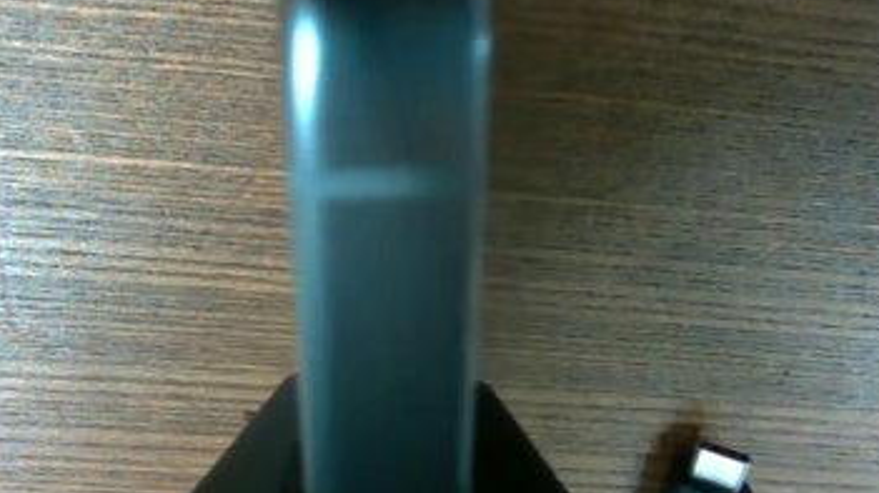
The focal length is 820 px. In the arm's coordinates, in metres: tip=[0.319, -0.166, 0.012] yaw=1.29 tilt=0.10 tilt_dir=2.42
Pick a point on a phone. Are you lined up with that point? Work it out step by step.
Phone: pixel (389, 131)
Spot straight below the gripper: (384, 312)
Error right in the picture ≈ -0.001 m
Error up in the picture ≈ 0.047 m
Picture right, in the arm's axes = (cos(yaw), sin(yaw)) = (cos(1.29), sin(1.29)) = (0.277, 0.961)
Picture up, in the arm's axes = (-sin(yaw), cos(yaw)) = (-0.961, 0.277)
Move = error right × picture right + error up × picture up = -0.001 × (0.277, 0.961) + 0.047 × (-0.961, 0.277) = (-0.045, 0.012) m
Goal = tip + move = (0.319, -0.166) + (-0.045, 0.012) = (0.274, -0.154) m
Length of the move = √((-0.045)² + 0.012²) = 0.047 m
Lined up (within 0.02 m)? 0.047 ≥ 0.02, so no
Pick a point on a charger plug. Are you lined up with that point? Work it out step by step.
Charger plug: pixel (714, 481)
Spot straight below the gripper: (384, 312)
Error right in the picture ≈ 0.053 m
Error up in the picture ≈ -0.031 m
Picture right, in the arm's axes = (cos(yaw), sin(yaw)) = (cos(1.29), sin(1.29)) = (0.277, 0.961)
Picture up, in the arm's axes = (-sin(yaw), cos(yaw)) = (-0.961, 0.277)
Move = error right × picture right + error up × picture up = 0.053 × (0.277, 0.961) + (-0.031) × (-0.961, 0.277) = (0.044, 0.042) m
Goal = tip + move = (0.319, -0.166) + (0.044, 0.042) = (0.363, -0.124) m
Length of the move = √(0.044² + 0.042²) = 0.061 m
Lined up (within 0.02 m)? 0.061 ≥ 0.02, so no
